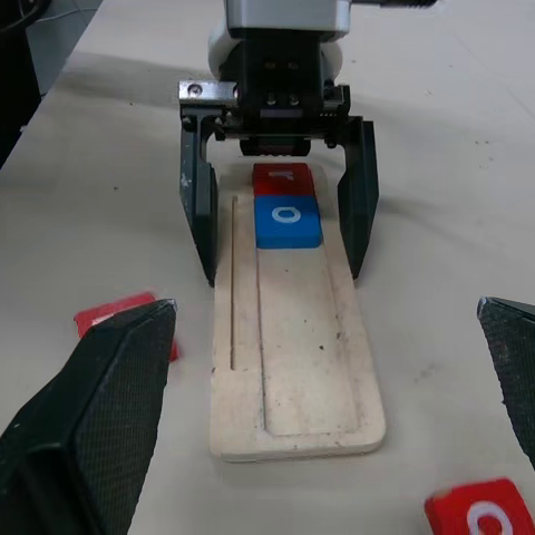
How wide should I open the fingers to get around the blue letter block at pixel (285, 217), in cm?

3.1

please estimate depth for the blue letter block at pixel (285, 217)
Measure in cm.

21.5

